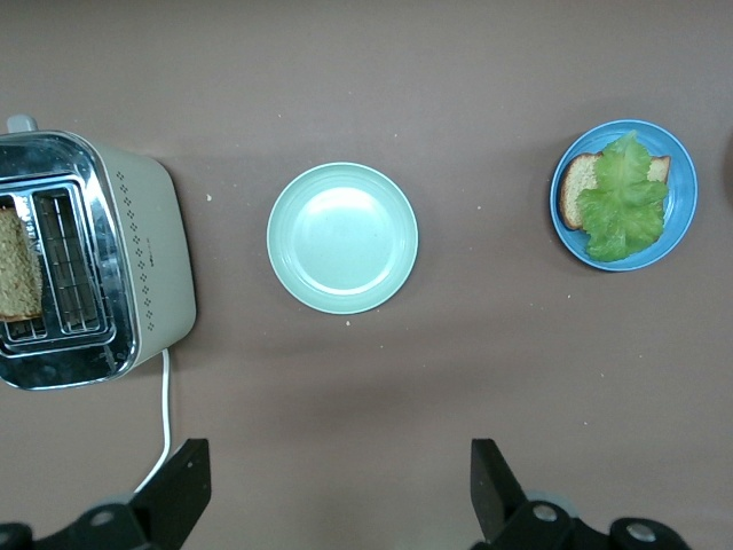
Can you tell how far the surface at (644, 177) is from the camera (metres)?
~0.565 m
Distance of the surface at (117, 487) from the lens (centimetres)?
~64.9 cm
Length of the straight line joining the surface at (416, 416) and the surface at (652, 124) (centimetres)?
~51.4 cm
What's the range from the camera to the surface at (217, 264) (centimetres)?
~61.2 cm
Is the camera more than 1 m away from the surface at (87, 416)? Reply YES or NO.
NO
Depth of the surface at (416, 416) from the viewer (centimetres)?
~64.6 cm
